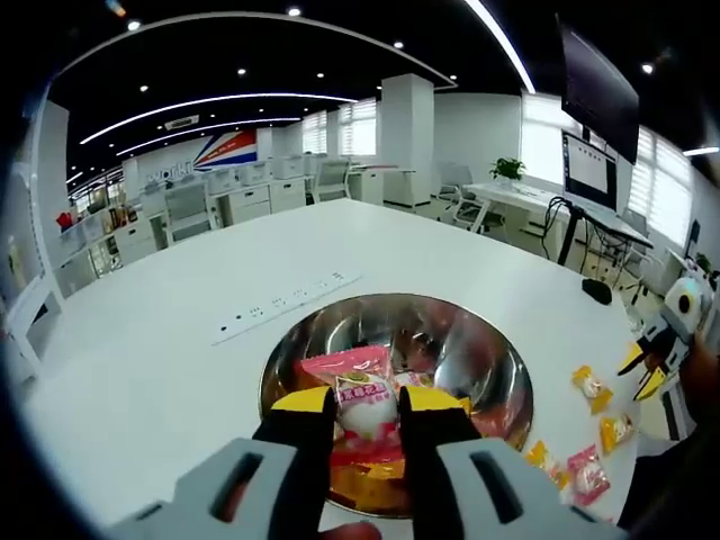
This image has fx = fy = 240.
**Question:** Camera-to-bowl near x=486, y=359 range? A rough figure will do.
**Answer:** Somewhere near 0.18 m.

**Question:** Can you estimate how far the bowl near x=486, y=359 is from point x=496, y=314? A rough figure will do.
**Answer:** They're about 0.20 m apart.

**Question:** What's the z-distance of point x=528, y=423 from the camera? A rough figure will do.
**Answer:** I'd say 0.11 m.

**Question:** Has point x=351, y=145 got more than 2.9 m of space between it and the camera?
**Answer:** Yes

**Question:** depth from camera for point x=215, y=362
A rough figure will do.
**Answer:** Somewhere near 0.25 m.

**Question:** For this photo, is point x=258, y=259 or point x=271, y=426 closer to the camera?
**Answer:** I'd say point x=271, y=426.

